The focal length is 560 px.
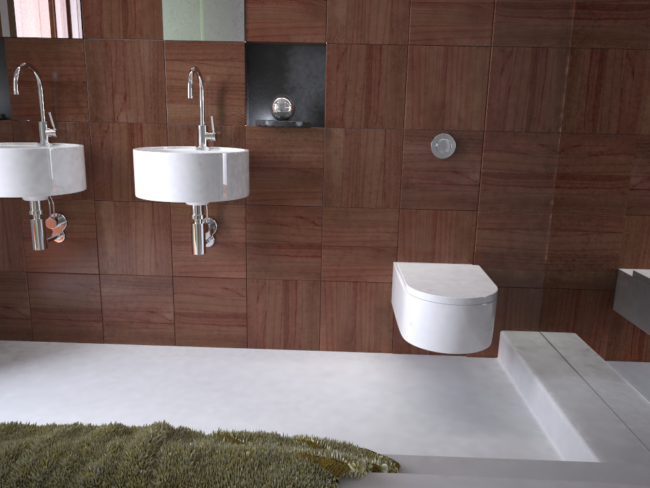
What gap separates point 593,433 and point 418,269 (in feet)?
2.63

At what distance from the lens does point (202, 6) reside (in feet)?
7.06

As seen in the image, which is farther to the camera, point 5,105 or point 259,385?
point 5,105

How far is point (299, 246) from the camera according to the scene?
2.35 meters

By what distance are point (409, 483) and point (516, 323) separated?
5.66ft

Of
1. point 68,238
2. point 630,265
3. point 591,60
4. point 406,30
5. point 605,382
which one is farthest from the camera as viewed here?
point 68,238

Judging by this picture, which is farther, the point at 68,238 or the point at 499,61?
the point at 68,238

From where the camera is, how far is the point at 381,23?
7.06 ft

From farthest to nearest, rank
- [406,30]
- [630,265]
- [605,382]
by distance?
[406,30] > [605,382] > [630,265]

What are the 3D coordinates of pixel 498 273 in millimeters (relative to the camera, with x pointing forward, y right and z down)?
(2341, 722, 123)

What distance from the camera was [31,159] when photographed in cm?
193

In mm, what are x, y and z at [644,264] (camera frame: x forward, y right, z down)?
(1576, 895, 56)

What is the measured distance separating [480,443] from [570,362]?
526 mm

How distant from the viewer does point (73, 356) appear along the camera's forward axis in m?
2.34

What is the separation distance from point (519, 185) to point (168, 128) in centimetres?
143

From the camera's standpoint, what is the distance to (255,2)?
215 centimetres

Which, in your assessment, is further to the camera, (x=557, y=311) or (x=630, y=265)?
(x=557, y=311)

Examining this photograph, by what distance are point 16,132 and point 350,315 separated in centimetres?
156

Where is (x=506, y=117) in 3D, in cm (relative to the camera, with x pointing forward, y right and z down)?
(220, 71, -49)

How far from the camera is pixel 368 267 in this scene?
2364 millimetres

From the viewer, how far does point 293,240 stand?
7.70 ft

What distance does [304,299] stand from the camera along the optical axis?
7.88 feet

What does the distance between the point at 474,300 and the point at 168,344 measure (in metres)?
1.36
